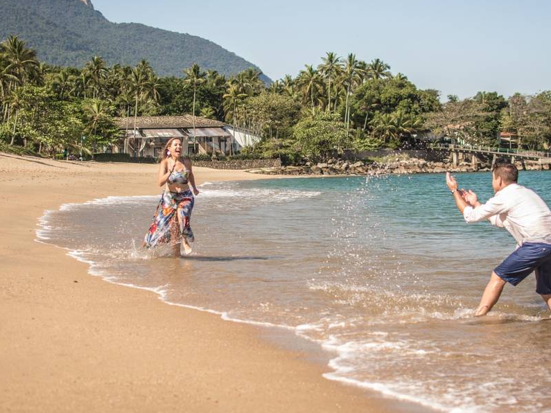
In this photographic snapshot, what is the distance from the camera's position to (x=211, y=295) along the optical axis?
7.01 metres

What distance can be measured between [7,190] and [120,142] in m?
52.3

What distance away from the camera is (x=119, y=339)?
4.90 meters

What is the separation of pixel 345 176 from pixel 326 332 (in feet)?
195

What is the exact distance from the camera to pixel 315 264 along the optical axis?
9.39m

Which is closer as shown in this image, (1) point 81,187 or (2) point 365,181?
(1) point 81,187

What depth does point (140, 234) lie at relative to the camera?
1257cm

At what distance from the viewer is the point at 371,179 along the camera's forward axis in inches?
2386

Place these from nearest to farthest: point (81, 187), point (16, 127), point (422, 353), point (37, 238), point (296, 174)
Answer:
point (422, 353), point (37, 238), point (81, 187), point (16, 127), point (296, 174)

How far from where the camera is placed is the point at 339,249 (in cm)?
1106

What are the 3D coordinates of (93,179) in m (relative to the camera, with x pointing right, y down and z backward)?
(-10.12, -1.53, -34.94)

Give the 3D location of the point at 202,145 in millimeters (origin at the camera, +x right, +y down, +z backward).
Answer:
(-8786, -7337, -75279)

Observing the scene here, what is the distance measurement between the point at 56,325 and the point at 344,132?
214ft

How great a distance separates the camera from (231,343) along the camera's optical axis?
505 centimetres

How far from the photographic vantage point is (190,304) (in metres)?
6.51

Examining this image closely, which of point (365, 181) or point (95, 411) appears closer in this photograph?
point (95, 411)

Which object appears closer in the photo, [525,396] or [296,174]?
[525,396]

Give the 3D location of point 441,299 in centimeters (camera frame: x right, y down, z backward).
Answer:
(189, 106, -701)

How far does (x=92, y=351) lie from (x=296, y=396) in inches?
62.5

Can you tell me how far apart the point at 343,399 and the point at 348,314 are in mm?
2360

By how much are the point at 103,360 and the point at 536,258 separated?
3898 millimetres

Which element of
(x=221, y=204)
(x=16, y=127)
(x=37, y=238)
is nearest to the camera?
(x=37, y=238)

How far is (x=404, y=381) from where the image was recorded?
4243mm
